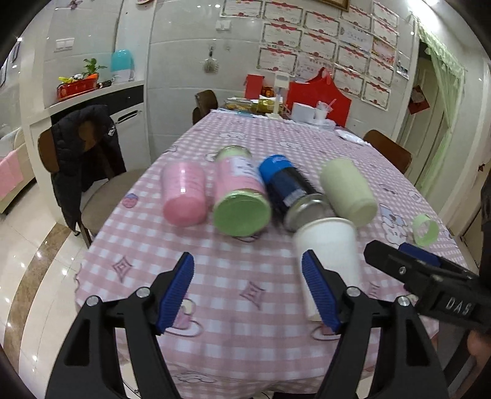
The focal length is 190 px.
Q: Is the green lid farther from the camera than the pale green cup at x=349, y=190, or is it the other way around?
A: Of the green lid and the pale green cup at x=349, y=190, the more remote from the camera is the pale green cup.
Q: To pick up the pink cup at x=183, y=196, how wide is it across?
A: The breadth of the pink cup at x=183, y=196 is about 2.1 inches.
